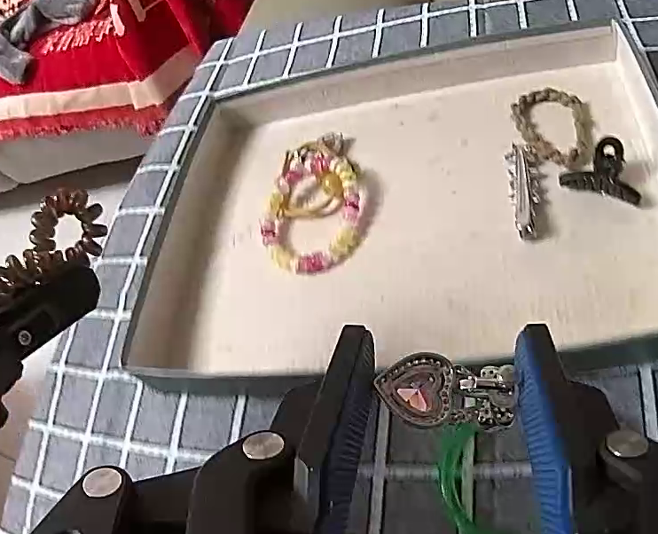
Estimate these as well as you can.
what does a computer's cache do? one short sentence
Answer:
It keeps recently or often used data close by so it can be read faster.
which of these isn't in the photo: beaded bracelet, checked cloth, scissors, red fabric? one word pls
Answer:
Scissors
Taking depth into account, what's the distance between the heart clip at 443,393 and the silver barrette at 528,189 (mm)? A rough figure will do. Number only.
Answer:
173
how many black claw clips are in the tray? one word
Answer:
One
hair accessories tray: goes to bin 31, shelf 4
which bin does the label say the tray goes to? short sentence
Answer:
The label says it goes to bin 31.
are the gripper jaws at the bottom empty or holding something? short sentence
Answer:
They're holding an ornate metal piece with a heart shape on it.
